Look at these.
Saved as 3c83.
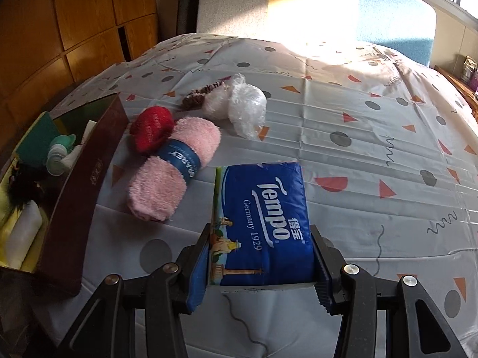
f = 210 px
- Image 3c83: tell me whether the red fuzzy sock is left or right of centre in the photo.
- Left
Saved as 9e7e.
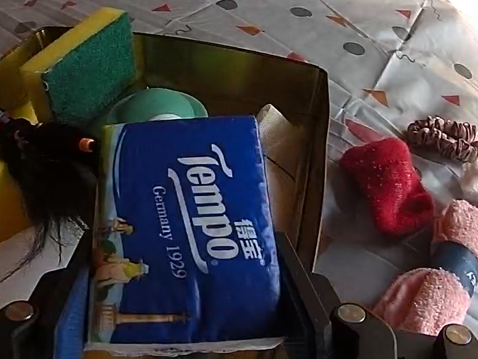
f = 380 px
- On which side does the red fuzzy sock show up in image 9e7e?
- Right
